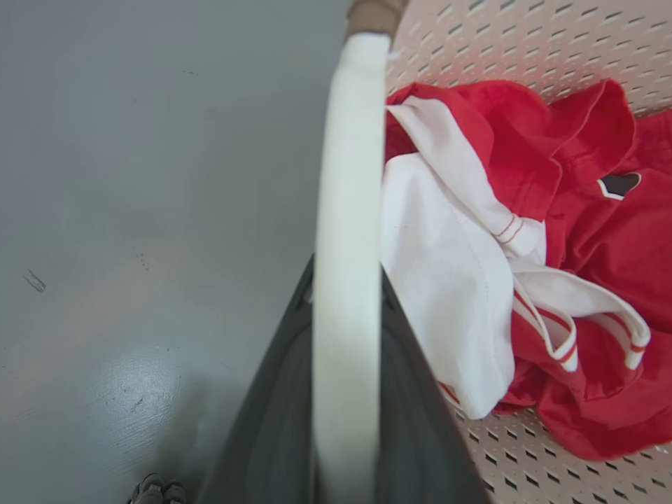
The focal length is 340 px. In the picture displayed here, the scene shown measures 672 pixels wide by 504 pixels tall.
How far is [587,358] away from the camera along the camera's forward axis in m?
0.168

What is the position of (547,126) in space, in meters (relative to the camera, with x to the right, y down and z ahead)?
(0.113, -0.067, 0.179)

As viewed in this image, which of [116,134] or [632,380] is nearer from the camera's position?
[632,380]

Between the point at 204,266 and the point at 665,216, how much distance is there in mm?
342

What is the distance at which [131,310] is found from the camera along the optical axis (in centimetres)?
31.6

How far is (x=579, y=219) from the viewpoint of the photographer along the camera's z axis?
0.199 metres

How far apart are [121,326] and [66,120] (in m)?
0.200

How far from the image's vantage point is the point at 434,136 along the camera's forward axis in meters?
0.146

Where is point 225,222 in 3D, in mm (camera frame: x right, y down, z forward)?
(-106, -28, 326)

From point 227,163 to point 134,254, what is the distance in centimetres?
12.2

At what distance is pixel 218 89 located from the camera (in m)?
0.319

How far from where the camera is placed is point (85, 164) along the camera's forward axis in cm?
30.8

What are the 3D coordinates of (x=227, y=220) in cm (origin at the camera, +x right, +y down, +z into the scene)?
(-10.5, -3.0, 32.6)

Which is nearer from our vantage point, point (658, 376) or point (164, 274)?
point (658, 376)

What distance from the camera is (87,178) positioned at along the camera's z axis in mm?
309

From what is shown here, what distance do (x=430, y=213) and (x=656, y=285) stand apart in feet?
0.482

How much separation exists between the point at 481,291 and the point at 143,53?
362mm

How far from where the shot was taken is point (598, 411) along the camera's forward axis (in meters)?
0.169

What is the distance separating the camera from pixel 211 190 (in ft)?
1.062

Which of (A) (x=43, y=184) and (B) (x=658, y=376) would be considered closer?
(B) (x=658, y=376)
